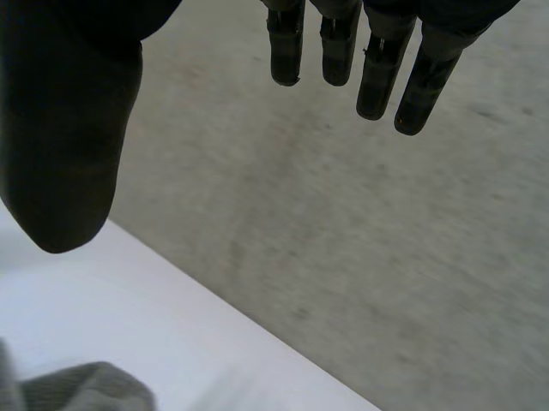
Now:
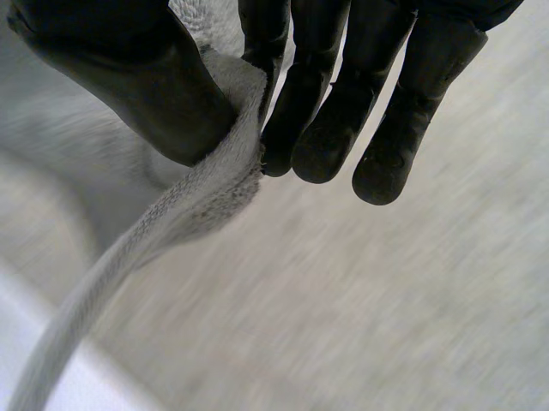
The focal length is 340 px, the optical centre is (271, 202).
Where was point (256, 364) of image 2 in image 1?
[358, 287]
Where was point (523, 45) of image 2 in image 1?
out of view
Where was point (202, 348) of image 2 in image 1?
[310, 277]
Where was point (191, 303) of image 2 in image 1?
[297, 241]
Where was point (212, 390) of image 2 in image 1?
[322, 308]
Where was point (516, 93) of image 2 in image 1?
out of view
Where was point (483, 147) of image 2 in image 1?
out of view
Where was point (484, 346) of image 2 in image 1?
out of view
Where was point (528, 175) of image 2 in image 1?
out of view
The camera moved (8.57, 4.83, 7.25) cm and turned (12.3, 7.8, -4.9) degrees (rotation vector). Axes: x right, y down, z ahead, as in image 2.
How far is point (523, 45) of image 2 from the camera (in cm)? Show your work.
In image 1: out of view, so can't triangulate
Estimated depth: about 59.7 cm
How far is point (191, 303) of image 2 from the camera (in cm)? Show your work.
In image 1: (297, 241)
Lens distortion: small
With the camera's turn undone = (297, 241) rotated by (-12.3, -7.8, 4.9) degrees = (244, 318)
Disparity in x = 244 - 191 = 53 px
Pixels from centre = 244 - 271 = -27 px
Depth = (focal length * move right - pixels from centre * move ahead) / disparity = (340 * 8.57 - (-27) * 7.25) / 53 = (2913.8 - (-195.75)) / 53 = 3109.55 / 53 = 58.7 cm
